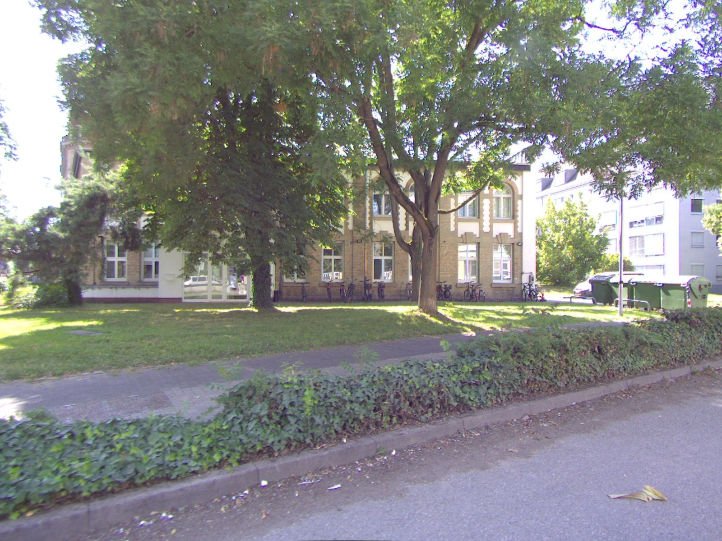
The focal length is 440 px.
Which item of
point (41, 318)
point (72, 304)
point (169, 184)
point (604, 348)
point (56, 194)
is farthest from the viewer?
point (72, 304)

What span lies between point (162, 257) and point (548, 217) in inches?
1364

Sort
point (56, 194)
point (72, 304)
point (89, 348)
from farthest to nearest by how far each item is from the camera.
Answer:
point (72, 304) → point (56, 194) → point (89, 348)

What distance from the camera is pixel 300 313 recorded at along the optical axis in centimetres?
1297

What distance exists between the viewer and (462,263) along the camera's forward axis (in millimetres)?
26691

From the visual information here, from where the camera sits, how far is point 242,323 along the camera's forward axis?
10.6 meters

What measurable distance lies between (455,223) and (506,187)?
4066mm

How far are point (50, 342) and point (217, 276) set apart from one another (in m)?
16.5

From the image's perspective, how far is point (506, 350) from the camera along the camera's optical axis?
196 inches

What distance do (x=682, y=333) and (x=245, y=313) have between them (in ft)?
35.3

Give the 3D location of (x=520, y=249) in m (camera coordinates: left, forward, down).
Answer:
(-9.36, 26.32, -1.15)

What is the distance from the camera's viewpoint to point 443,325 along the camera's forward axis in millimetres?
10302

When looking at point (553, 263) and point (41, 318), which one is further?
point (553, 263)

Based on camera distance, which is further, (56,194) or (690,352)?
(56,194)

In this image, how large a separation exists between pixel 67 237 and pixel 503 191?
72.8 ft

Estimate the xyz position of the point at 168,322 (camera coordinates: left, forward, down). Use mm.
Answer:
(4960, 11357, 1284)

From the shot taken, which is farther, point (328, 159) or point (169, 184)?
point (169, 184)

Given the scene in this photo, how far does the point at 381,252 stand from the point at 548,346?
24195mm

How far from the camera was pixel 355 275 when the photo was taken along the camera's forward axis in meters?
25.1

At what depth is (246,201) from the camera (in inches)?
459

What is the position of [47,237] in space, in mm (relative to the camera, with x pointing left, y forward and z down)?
(11833, 16518, -1188)

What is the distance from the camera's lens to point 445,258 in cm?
2580

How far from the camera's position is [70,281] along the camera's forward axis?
60.3 ft
